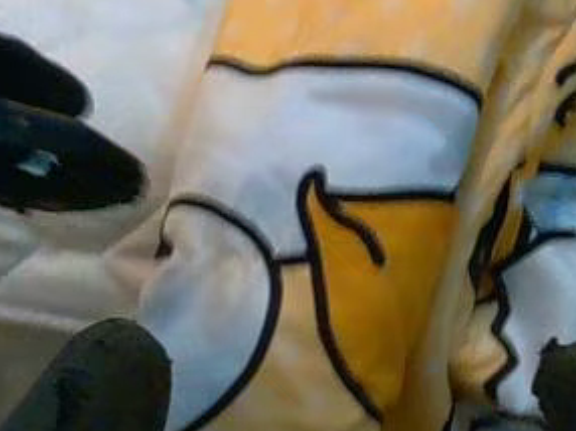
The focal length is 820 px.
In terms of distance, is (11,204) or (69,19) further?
(69,19)

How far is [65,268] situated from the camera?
43.7cm

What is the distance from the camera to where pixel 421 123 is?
12.84 inches

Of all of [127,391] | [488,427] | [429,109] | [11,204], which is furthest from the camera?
[488,427]

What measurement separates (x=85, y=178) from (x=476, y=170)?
161mm

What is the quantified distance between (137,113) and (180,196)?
0.076 m

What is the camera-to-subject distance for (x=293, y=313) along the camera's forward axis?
33.2cm

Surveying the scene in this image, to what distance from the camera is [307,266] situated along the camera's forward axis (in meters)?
0.333

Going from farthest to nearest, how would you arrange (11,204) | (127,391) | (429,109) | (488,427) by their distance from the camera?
(488,427) > (429,109) > (11,204) > (127,391)

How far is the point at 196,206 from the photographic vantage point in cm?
36.2

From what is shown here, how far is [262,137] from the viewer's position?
0.354 meters

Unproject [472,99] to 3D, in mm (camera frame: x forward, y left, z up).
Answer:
(326, -73, 45)

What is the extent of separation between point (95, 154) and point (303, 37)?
14.3cm

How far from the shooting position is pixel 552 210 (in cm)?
38.0

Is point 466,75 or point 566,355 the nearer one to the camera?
point 566,355

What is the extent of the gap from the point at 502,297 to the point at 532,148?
0.070m

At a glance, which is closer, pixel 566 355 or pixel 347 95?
pixel 566 355

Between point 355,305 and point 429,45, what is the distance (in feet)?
0.352

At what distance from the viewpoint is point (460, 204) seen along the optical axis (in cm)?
33.3

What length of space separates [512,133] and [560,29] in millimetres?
51

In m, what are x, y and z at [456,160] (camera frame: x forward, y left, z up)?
(0.326, -0.066, 0.021)

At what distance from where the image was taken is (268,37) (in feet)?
1.246

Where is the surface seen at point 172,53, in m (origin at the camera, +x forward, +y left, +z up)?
(0.448, 0.061, 0.085)
